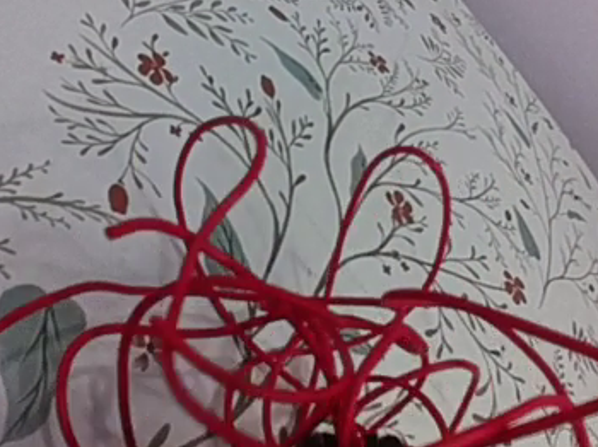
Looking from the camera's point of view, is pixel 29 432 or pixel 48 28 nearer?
pixel 29 432

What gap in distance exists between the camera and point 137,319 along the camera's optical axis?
122 millimetres

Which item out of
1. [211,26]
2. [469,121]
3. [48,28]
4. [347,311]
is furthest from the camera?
[469,121]

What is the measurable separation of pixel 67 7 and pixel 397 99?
16.1 centimetres

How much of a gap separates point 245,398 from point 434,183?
0.503ft

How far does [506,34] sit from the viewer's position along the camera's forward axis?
1.634 ft

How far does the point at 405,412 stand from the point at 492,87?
28.1 centimetres

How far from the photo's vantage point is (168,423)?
0.390 ft

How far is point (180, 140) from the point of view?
16.3 cm

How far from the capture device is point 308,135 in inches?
8.09

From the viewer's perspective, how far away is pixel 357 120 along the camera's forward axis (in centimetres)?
23.4

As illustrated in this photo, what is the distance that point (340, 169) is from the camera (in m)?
0.21

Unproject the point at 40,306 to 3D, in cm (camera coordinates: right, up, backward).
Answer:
(-5.4, -1.8, -11.2)

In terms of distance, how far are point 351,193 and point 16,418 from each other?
0.14m

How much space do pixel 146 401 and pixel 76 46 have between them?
0.10 m

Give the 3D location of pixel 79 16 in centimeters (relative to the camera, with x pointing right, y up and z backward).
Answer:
(-6.7, 6.0, -15.8)

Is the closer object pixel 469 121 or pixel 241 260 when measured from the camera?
pixel 241 260

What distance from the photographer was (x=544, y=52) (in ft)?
1.60

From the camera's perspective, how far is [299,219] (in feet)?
0.59

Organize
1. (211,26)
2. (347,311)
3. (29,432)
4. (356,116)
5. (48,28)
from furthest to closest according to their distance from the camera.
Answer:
(356,116)
(211,26)
(347,311)
(48,28)
(29,432)

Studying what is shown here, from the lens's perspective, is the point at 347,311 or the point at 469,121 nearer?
the point at 347,311

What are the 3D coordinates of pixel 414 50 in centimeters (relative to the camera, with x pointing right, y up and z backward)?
(6.5, 9.8, -31.6)

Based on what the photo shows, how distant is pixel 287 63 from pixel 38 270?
0.14 meters
